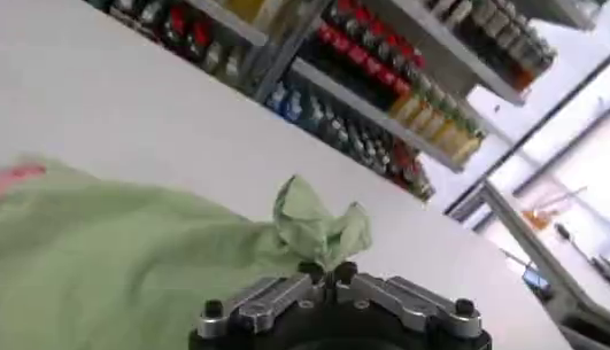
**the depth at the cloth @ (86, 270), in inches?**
Roughly 8.6in from the viewpoint.

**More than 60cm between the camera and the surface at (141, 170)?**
No.

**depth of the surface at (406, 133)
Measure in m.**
About 1.468m from the camera.

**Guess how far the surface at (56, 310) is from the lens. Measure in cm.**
The depth is 19.5cm.

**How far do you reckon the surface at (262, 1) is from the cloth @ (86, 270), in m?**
Roughly 1.118m.

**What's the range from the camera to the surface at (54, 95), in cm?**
Depth: 32.0cm.

